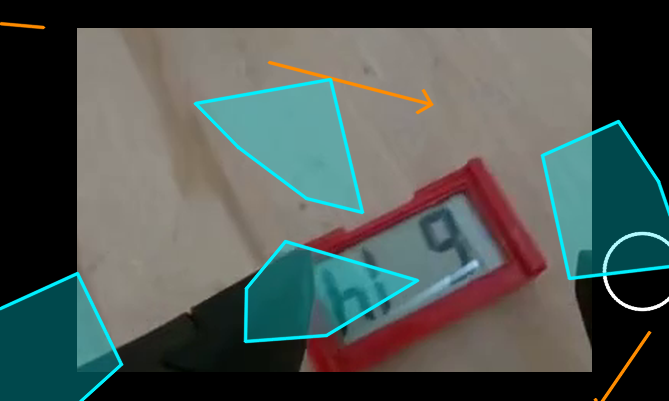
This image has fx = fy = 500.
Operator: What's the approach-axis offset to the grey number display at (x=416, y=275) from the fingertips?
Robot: 1.5 centimetres
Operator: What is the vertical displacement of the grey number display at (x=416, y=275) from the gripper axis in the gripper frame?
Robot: down by 1.1 centimetres
